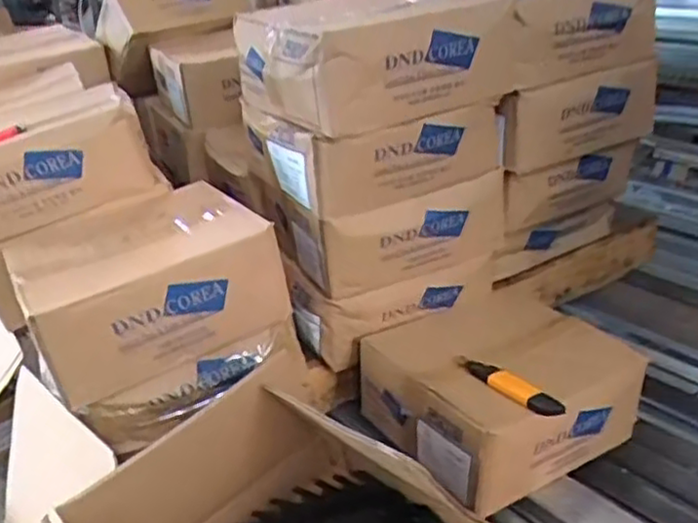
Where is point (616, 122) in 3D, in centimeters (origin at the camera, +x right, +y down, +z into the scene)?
(43.0, -22.3, 113.8)

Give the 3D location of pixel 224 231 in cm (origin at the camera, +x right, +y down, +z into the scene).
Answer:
(-17.8, -4.3, 101.4)

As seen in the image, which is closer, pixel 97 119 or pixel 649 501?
pixel 649 501

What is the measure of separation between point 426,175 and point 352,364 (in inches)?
12.42

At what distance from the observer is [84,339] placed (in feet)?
2.84

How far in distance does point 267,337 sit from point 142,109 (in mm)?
1082

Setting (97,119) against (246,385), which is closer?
(246,385)

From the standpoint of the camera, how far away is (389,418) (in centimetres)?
105.0

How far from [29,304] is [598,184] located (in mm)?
914

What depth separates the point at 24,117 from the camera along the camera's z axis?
1.28 m

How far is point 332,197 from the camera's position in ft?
3.43

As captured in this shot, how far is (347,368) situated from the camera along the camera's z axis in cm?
112.1

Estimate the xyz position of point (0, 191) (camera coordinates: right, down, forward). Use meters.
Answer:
(-0.530, -0.106, 1.076)

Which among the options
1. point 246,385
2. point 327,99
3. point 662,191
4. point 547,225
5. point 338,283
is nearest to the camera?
point 246,385

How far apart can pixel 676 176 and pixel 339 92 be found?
1.53m

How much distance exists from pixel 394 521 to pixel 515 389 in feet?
0.82

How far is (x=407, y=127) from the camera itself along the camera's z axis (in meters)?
1.00

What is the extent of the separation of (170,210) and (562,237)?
693 millimetres

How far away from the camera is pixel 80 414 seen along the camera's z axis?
3.065 ft

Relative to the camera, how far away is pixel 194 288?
0.92m

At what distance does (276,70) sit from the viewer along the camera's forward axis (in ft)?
3.37

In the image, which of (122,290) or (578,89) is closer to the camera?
(122,290)

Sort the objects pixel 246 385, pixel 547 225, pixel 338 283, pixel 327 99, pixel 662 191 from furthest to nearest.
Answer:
pixel 662 191 → pixel 547 225 → pixel 338 283 → pixel 327 99 → pixel 246 385
